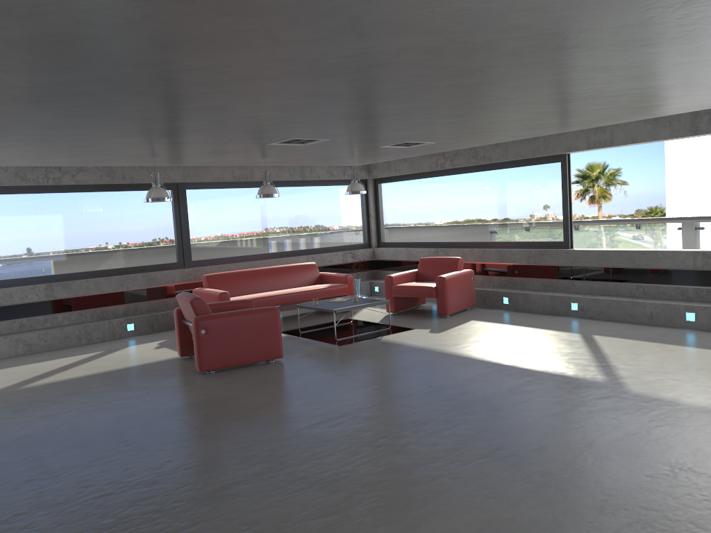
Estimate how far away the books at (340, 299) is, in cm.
945.2
